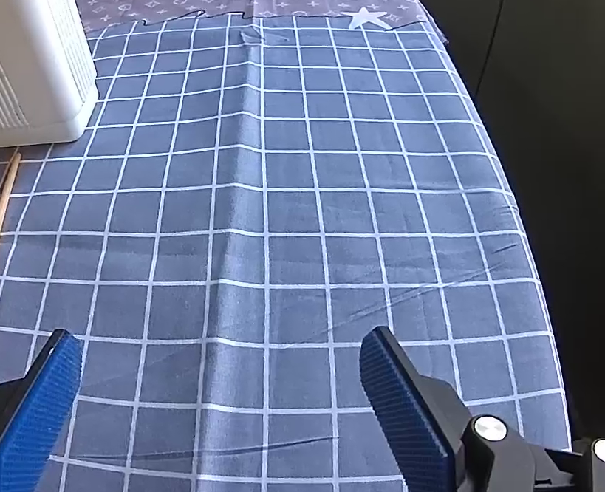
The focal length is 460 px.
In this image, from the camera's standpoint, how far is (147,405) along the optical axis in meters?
0.164

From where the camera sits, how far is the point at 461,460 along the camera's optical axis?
0.072m

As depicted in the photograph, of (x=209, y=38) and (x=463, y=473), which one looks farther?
(x=209, y=38)

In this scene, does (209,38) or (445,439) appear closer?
(445,439)

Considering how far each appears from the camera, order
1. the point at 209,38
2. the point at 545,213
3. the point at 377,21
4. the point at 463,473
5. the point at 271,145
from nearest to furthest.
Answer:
the point at 463,473 → the point at 271,145 → the point at 209,38 → the point at 377,21 → the point at 545,213

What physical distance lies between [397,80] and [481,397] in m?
0.207

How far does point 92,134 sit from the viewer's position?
0.250 m

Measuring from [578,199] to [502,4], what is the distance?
347 millimetres

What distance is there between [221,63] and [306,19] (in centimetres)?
9.2

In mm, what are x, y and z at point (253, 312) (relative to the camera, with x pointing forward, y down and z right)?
(189, 28, -20)

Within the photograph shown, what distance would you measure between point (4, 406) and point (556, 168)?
31.87 inches

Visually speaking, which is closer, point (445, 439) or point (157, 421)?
point (445, 439)

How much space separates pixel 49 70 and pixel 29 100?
0.025 m

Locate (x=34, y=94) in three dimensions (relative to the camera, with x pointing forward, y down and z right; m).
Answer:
(0.207, -0.083, -0.144)

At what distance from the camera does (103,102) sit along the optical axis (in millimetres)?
268

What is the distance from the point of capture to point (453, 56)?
0.839 m

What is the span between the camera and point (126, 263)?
20.0 cm

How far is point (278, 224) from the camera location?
21.6 cm

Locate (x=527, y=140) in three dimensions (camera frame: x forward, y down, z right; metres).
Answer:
(0.735, -0.179, 0.412)

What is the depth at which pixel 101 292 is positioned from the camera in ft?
0.624

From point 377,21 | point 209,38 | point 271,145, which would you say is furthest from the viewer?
point 377,21

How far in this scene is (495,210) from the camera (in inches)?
8.94

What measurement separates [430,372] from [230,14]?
305 mm
